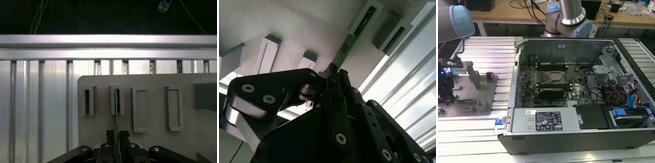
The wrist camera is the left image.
Give me the direct distance from the wider pockets seen at (139, 108) to the grey slot post seen at (113, 100).
a. 2.8 in
b. 1.5 in
c. 0.8 in
Answer:
b
Work out how long the wider pockets seen at (139, 108) is.
a. 2.3 in
b. 3.7 in
Answer:
a
To pick up the wider pockets seen at (139, 108), how wide is it across?
a. 1.3 in
b. 0.7 in
Answer:
b
